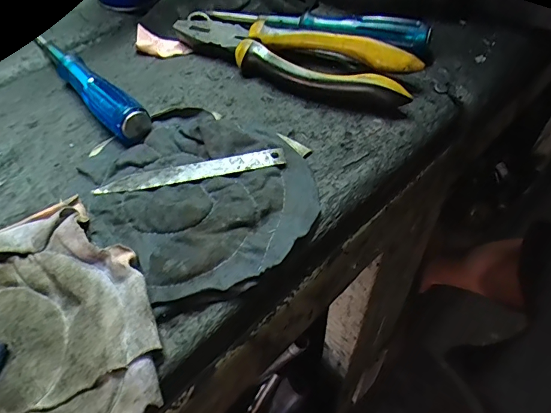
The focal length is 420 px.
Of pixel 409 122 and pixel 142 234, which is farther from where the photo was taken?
pixel 409 122

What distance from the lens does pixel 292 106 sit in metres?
0.316

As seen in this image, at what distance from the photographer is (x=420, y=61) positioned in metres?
0.299

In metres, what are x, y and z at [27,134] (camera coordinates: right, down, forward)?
(-0.183, -0.053, 0.311)

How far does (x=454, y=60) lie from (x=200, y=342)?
284mm

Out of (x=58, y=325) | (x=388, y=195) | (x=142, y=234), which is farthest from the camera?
(x=388, y=195)

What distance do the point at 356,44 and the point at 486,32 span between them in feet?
0.399

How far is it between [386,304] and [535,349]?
179mm

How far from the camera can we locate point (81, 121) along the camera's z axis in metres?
0.317

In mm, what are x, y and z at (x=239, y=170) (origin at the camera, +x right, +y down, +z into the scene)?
(-23, -23, 270)

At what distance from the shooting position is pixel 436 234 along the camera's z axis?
90.2 cm

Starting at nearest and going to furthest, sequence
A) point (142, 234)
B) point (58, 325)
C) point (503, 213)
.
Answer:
point (58, 325), point (142, 234), point (503, 213)

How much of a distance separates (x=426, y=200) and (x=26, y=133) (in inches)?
12.75

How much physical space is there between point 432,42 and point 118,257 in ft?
0.953

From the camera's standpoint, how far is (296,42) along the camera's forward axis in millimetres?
333

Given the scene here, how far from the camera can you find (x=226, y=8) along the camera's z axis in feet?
1.262

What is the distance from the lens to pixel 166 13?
0.388 meters

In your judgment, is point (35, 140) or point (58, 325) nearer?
point (58, 325)

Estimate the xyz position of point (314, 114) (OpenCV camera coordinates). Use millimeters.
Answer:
(29, -67, 309)

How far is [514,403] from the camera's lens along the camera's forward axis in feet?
1.779

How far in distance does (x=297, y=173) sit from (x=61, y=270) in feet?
0.482

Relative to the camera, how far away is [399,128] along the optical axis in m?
0.295

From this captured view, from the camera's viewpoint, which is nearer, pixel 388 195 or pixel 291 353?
pixel 388 195
